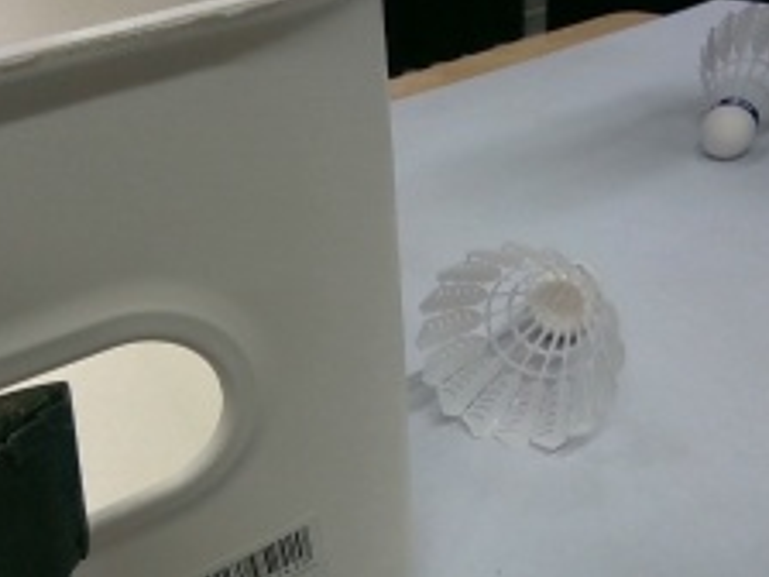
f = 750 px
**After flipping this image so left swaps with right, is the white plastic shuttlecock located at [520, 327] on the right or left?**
left

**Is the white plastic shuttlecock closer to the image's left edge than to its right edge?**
no

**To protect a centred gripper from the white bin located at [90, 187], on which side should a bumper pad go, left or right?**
left

